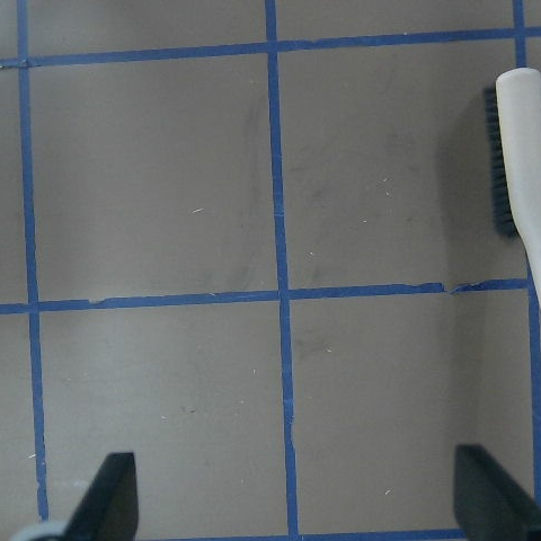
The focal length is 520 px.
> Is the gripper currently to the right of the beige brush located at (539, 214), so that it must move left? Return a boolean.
False
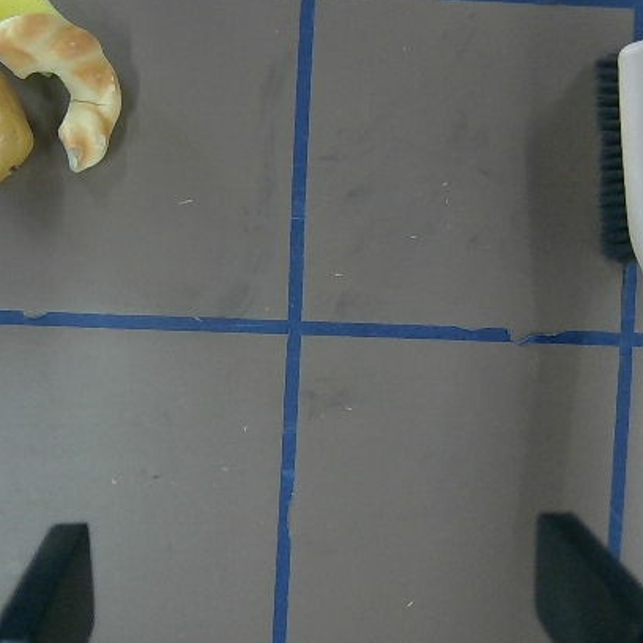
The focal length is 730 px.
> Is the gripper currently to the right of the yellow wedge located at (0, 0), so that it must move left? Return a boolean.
True
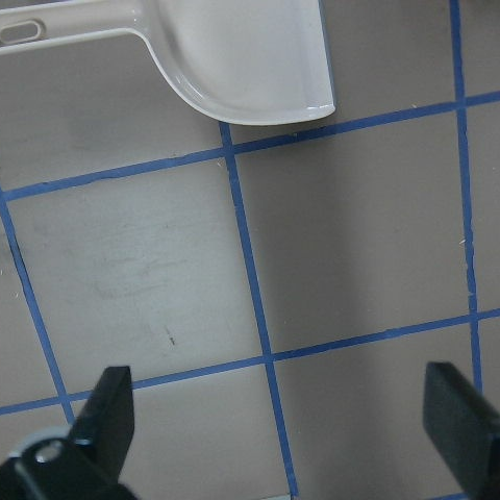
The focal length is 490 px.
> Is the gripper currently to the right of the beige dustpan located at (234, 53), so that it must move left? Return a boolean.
True
